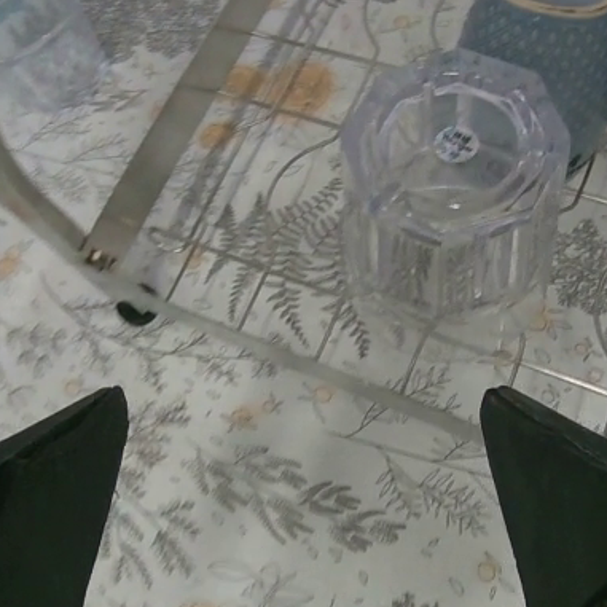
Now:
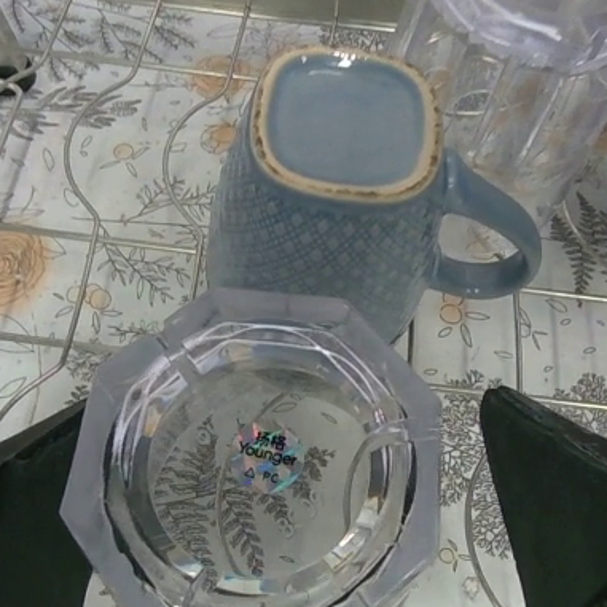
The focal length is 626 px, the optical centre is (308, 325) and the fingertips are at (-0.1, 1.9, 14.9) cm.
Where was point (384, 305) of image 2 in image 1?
[570, 110]
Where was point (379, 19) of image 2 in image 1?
out of view
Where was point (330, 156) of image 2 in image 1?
out of view
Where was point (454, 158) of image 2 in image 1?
out of view
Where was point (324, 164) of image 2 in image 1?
out of view
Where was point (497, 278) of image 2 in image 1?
out of view
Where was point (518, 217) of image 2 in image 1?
out of view
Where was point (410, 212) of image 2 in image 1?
[597, 28]
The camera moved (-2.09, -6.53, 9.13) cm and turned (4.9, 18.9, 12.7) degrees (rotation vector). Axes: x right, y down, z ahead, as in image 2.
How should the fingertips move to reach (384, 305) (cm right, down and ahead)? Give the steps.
Match in image 1: (570, 110)
Lens distortion: small
Corrected for the turn = (570, 110) rotated by (-4.9, -18.9, -12.7) degrees = (305, 154)
Parallax in y = 154 - 305 = -151 px
Pixels from centre = 154 - 325 = -171 px
Depth = (focal length * move down - pixels from centre * move ahead) / parallax = (626 * (-6.53) - (-171) * 9.13) / (-151) = (-4087.78 - (-1561.23)) / (-151) = -2526.55 / (-151) = 16.7 cm
Right of the camera = (x - centre x) * depth / focal length = (384 - 308) * 16.7 / 626 = 2.0 cm
Down from the camera = (y - centre y) * depth / focal length = (305 - 325) * 16.7 / 626 = -0.5 cm
From the fingertips = (right, down, depth) - fingertips = (2.0, -0.5, 16.7) - (-0.1, 1.9, 14.9) = (2.1, -2.4, 1.8) cm
Is that point where the fingertips would close? no
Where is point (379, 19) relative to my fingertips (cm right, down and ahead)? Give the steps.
Match in image 1: out of view, so can't triangulate
Depth by eye: about 26.8 cm
Right of the camera = (x - centre x) * depth / focal length = (379 - 308) * 26.8 / 626 = 3.0 cm
Down from the camera = (y - centre y) * depth / focal length = (19 - 325) * 26.8 / 626 = -13.1 cm
From the fingertips = (right, down, depth) - fingertips = (3.0, -13.1, 26.8) - (-0.1, 1.9, 14.9) = (3.1, -15.0, 11.9) cm
Is that point where the fingertips would close? no
